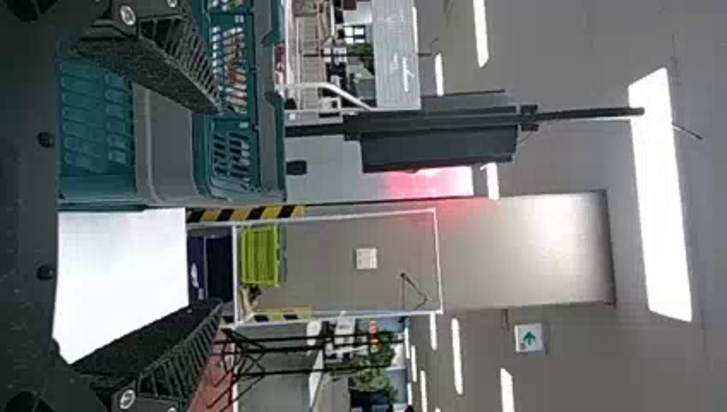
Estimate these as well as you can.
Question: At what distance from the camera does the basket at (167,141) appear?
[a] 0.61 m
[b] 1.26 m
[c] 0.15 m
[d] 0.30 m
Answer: d

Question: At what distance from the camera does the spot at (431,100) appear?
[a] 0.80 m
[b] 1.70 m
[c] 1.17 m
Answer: b

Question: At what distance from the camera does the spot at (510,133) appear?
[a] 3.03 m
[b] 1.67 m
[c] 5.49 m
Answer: b

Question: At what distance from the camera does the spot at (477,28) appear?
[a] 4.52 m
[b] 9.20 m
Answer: a

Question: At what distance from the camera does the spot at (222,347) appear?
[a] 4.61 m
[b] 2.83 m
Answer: b

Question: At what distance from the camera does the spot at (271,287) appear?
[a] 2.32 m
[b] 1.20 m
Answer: a

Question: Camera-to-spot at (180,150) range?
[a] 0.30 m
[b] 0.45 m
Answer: a

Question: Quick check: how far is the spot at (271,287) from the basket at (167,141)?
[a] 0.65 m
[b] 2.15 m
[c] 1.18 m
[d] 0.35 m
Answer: b

